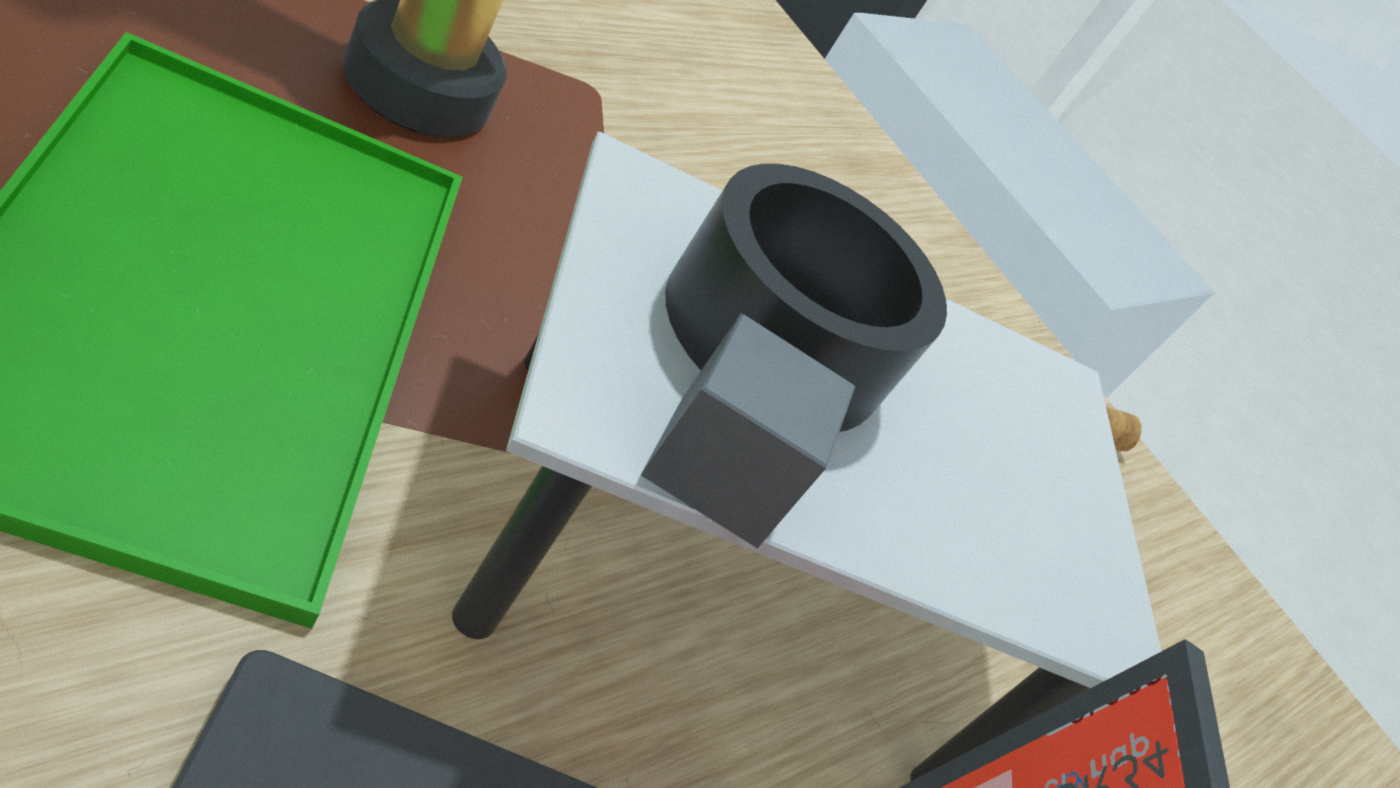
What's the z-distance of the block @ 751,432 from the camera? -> 40 cm
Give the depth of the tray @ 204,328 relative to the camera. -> 53 cm
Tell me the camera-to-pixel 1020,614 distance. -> 47 cm
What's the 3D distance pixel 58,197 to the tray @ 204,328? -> 9 cm
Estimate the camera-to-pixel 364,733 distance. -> 44 cm
